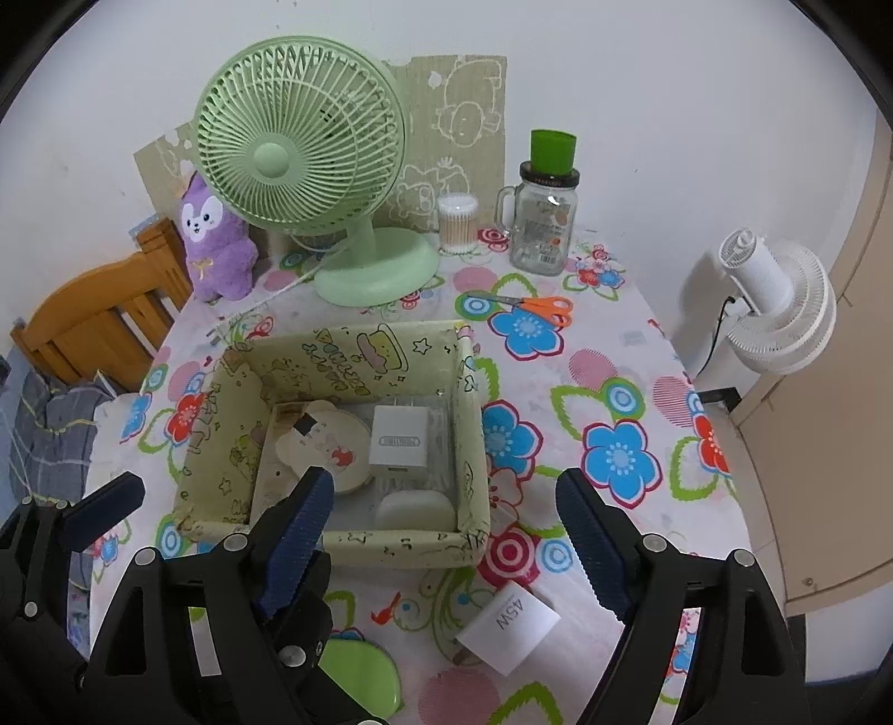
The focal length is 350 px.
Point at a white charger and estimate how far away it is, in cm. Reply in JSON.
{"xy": [400, 435], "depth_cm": 22.7}
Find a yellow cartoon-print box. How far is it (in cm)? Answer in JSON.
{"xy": [335, 540], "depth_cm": 15.4}
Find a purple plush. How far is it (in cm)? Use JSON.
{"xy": [214, 246], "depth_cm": 38.1}
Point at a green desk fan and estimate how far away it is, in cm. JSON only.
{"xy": [313, 168], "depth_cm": 22.8}
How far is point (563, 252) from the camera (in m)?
0.392
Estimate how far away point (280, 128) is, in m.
0.192
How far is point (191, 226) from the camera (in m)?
0.363
